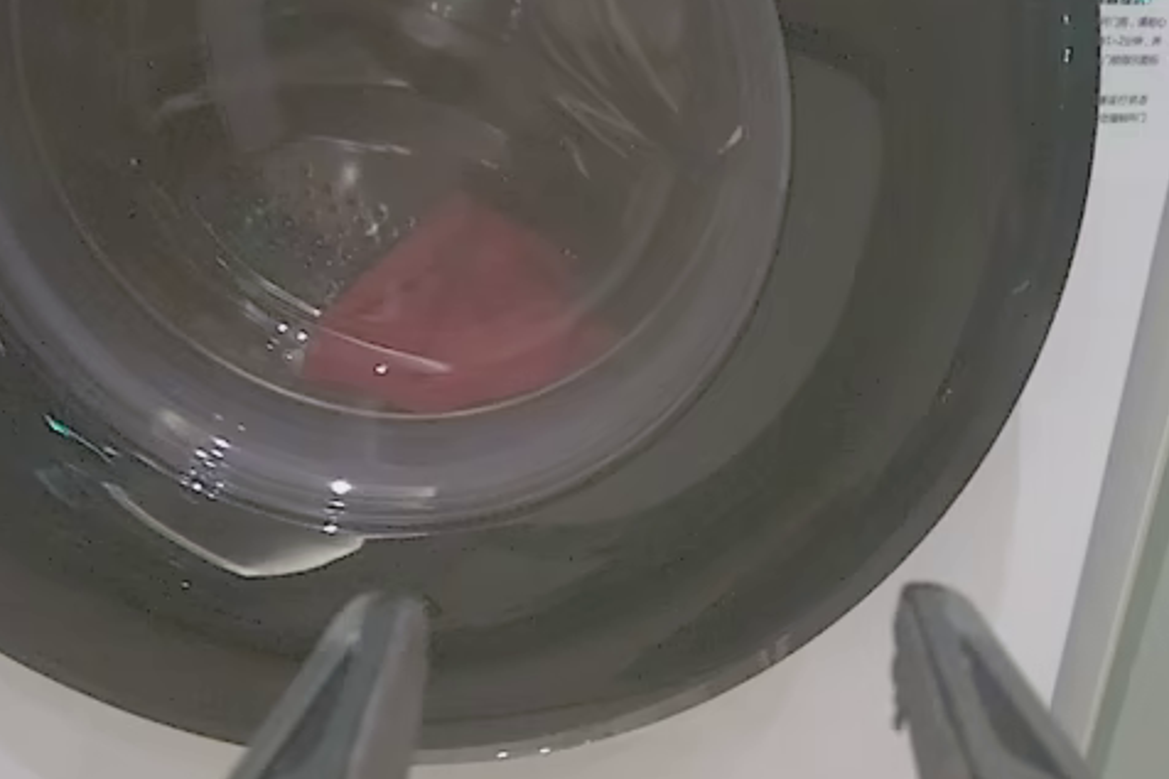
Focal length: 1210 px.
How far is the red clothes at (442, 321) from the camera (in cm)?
47.6
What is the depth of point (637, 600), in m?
0.497
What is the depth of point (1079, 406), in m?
0.500
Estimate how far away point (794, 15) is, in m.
0.399
